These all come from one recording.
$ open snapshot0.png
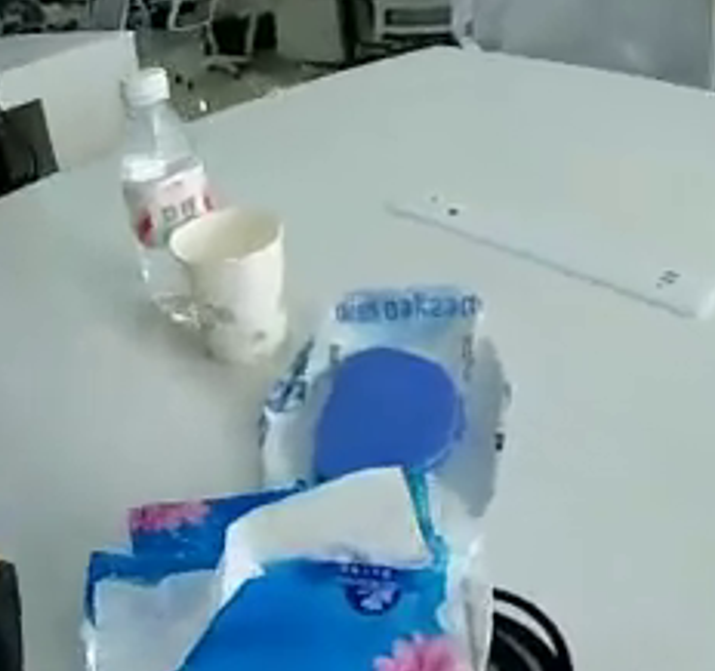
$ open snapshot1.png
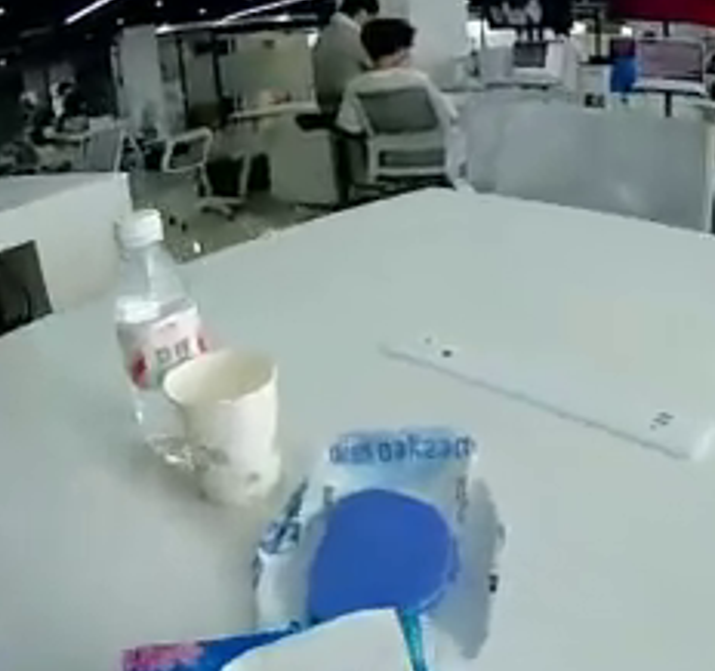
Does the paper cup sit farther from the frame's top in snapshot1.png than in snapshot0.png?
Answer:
yes
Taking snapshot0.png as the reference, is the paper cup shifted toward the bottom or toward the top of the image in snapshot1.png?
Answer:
toward the bottom
